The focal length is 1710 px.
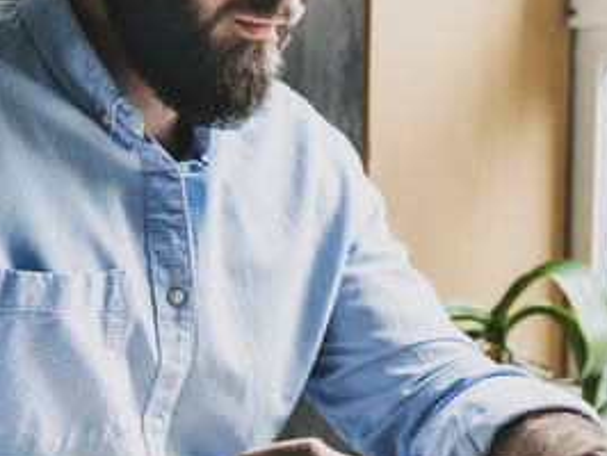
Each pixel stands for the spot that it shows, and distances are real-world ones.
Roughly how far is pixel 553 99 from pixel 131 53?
1.23 meters

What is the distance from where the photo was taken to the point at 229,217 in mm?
1724

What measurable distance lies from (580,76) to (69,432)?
1.45m

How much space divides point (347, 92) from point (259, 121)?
77 cm

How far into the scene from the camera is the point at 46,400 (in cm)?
154

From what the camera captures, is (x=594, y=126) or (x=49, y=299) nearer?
(x=49, y=299)

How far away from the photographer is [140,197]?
162 centimetres

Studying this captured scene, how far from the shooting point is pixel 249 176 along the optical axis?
5.78 ft

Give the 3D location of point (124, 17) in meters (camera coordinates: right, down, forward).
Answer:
(-0.17, -0.21, 1.69)

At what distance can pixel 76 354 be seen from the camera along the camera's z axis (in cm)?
154

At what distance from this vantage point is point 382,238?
1.88m

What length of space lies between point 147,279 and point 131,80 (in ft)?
0.72

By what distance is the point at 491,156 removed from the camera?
2.71 meters

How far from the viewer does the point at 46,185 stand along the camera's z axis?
156 centimetres

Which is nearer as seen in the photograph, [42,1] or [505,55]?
[42,1]

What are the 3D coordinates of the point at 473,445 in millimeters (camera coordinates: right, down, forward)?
(159, 203, 1600)

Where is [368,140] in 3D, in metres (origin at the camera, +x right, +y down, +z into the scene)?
(0.10, -0.13, 2.58)

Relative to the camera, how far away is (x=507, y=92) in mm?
2732

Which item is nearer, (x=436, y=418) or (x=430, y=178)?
(x=436, y=418)

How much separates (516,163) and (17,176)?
4.39 ft

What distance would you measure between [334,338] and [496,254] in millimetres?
960
